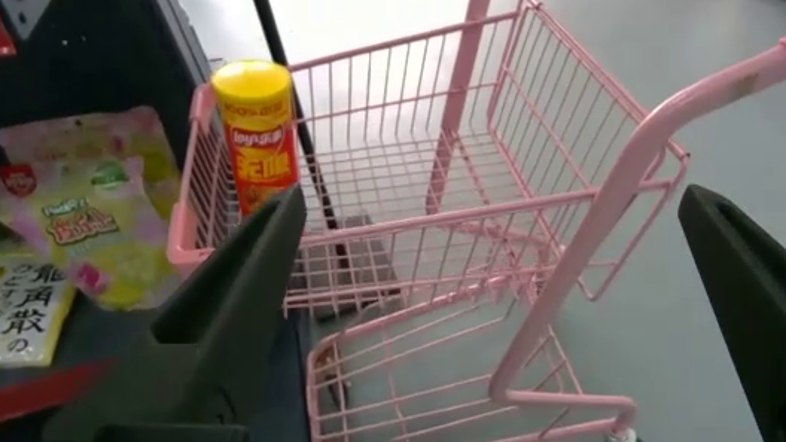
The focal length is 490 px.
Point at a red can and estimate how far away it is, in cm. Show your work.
Pixel: (258, 128)
Opposite edges: (226, 142), (293, 127)
Size in pixels = √((293 − 226)² + (142 − 127)²) = 69 px
True size ≈ 6.4 cm
Distance = focal length × true size ÷ size in pixels = 490 × 6.4 ÷ 69 = 45.4 cm
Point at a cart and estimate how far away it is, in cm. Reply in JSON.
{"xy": [678, 115], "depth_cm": 38.2}
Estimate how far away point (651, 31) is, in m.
2.36
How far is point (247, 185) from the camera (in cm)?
50.4
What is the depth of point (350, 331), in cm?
111.3
